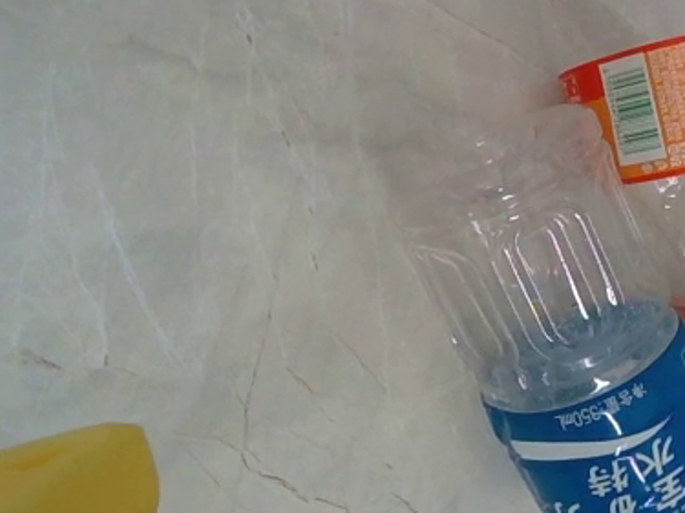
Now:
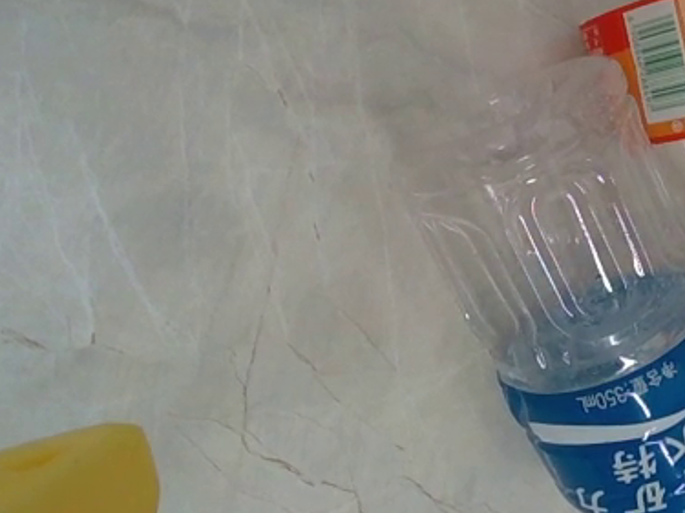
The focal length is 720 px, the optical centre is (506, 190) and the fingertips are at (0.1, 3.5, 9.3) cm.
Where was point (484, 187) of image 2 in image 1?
[471, 222]
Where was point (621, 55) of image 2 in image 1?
[597, 103]
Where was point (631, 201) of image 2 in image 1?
[605, 237]
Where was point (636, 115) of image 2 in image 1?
[610, 158]
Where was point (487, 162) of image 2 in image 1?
[475, 199]
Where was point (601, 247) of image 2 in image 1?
[578, 278]
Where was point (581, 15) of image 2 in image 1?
[561, 66]
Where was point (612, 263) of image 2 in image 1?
[588, 293]
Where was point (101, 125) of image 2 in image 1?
[119, 161]
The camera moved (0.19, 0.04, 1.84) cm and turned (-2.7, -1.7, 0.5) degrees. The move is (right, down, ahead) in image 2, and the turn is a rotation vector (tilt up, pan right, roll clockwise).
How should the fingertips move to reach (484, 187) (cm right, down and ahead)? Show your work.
Same point in image 1: (471, 222)
Lens distortion: small, but the point shifts too little to triangulate reliably
Depth by eye: about 16.5 cm
Right of the camera = (x - centre x) * depth / focal length = (484 - 506) * 16.5 / 720 = -0.5 cm
Down from the camera = (y - centre y) * depth / focal length = (187 - 190) * 16.5 / 720 = -0.1 cm
From the fingertips = (right, down, depth) - fingertips = (-0.5, -0.1, 16.5) - (0.1, 3.5, 9.3) = (-0.6, -3.6, 7.2) cm
If I closed now, would that point be between the fingertips? no
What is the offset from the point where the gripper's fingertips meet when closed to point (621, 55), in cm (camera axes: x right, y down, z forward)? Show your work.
Same point in image 1: (597, 103)
Lens distortion: small
Corrected for the turn = (597, 103) rotated by (2.7, 1.7, -0.5) degrees = (619, 67)
Shift in y = 67 - 55 = 12 px
Pixels from centre = 67 - 190 = -123 px
Depth = (focal length * move down - pixels from centre * move ahead) / shift = (720 * 0.04 - (-123) * 1.84) / 12 = (28.8 - (-226.32)) / 12 = 255.12 / 12 = 21.3 cm
Right of the camera = (x - centre x) * depth / focal length = (621 - 506) * 21.3 / 720 = 3.4 cm
Down from the camera = (y - centre y) * depth / focal length = (55 - 190) * 21.3 / 720 = -4.0 cm
From the fingertips = (right, down, depth) - fingertips = (3.4, -4.0, 21.3) - (0.1, 3.5, 9.3) = (3.3, -7.5, 12.0) cm
If I closed now, would that point be between the fingertips? no
